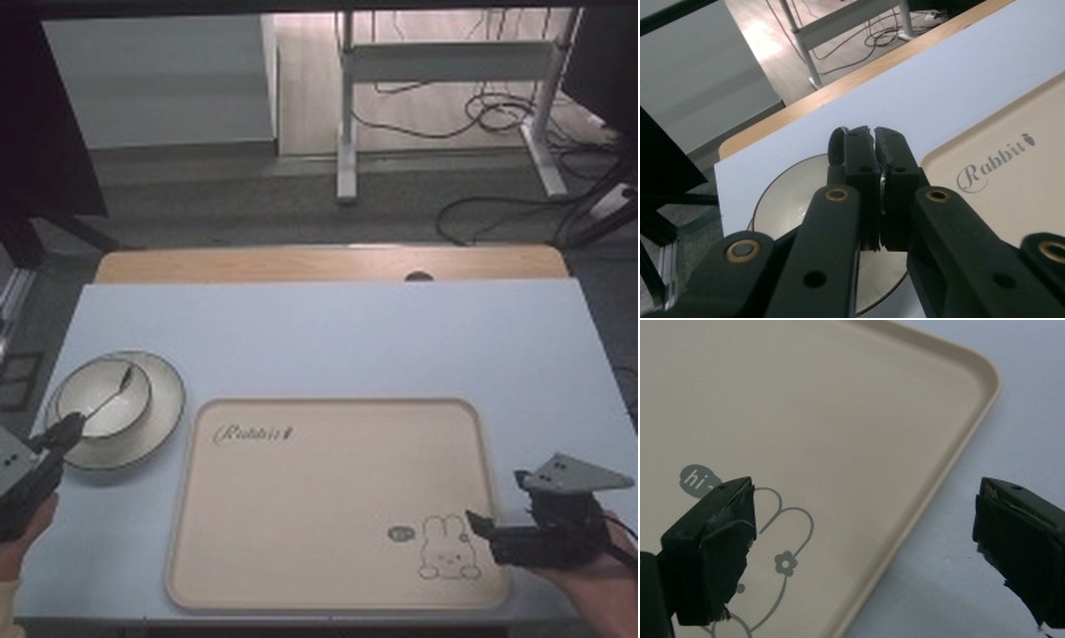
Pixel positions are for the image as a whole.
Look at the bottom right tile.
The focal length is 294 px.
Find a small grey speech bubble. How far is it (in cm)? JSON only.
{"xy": [698, 478], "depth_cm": 17.6}
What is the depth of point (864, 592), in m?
0.134
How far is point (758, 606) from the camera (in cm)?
13.8
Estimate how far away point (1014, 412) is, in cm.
19.3
